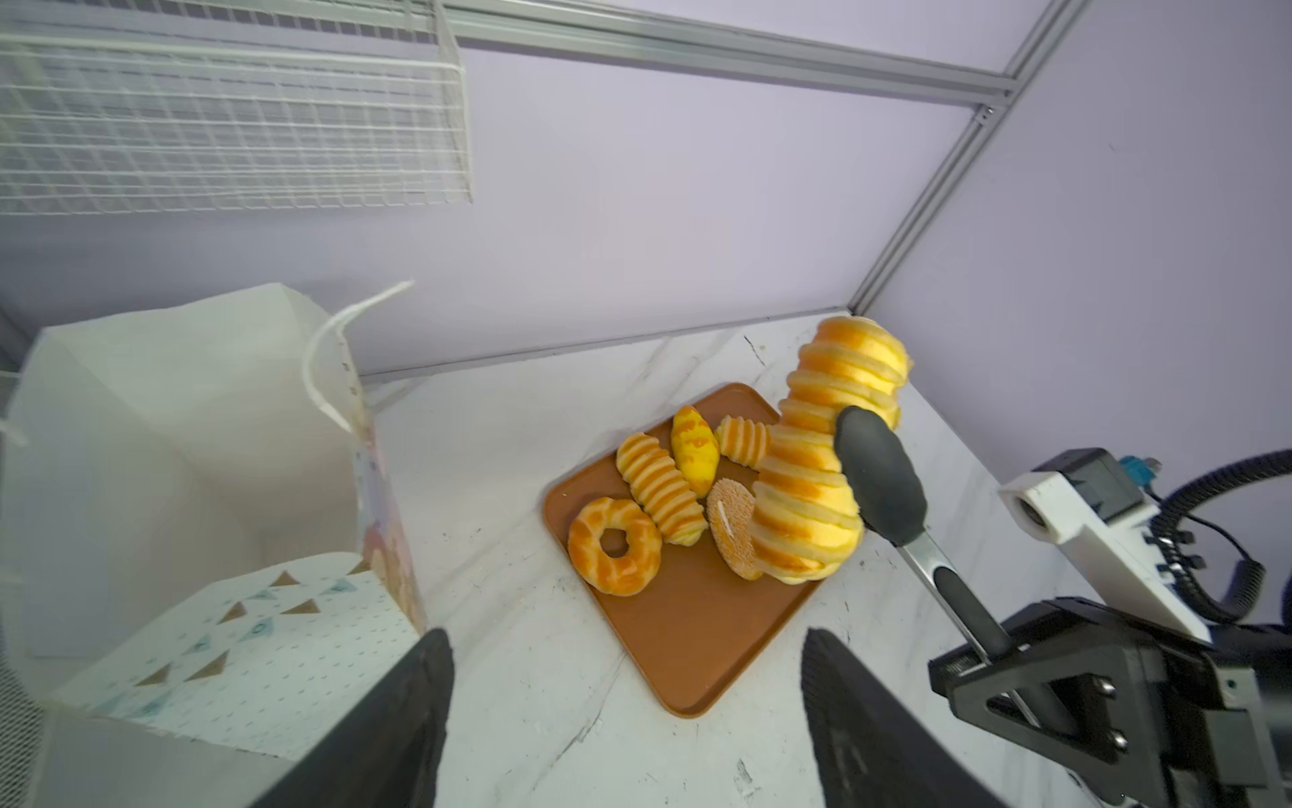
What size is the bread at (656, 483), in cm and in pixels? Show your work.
Real size: about 14.1 cm
Edge pixels: (627, 438), (694, 542)
Apparent size = sqrt((694 - 627)^2 + (542 - 438)^2) = 124 px
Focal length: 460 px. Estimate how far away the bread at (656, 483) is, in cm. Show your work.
Distance from the camera = focal length * real size / apparent size = 460 * 14.1 / 124 = 52.3 cm
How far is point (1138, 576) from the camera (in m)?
0.223
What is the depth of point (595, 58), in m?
0.442
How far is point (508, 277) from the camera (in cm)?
59.5
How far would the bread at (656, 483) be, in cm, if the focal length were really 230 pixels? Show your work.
Distance from the camera = focal length * real size / apparent size = 230 * 14.1 / 124 = 26.2 cm
